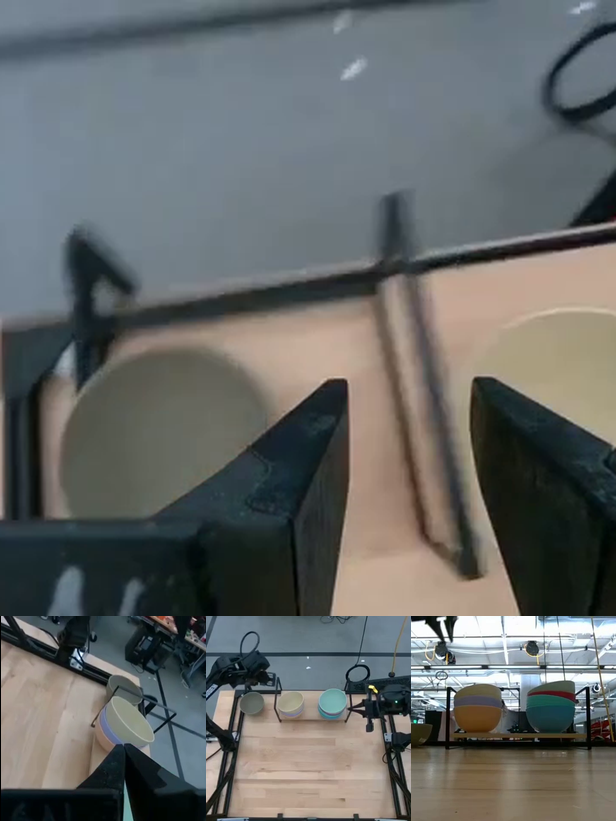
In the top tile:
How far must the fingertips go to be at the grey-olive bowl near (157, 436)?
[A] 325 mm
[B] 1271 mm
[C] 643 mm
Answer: A
